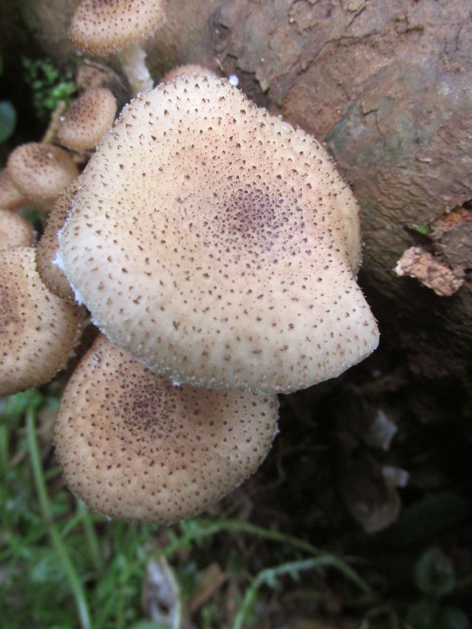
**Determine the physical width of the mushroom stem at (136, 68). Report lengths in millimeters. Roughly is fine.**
approx. 7 millimetres

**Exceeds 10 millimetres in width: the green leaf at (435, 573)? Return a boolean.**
true

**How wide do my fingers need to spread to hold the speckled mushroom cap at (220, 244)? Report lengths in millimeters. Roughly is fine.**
approx. 80 millimetres

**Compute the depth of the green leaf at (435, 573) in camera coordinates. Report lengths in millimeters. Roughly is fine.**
approx. 254 millimetres

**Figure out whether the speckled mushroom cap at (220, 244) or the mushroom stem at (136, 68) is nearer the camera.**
the speckled mushroom cap

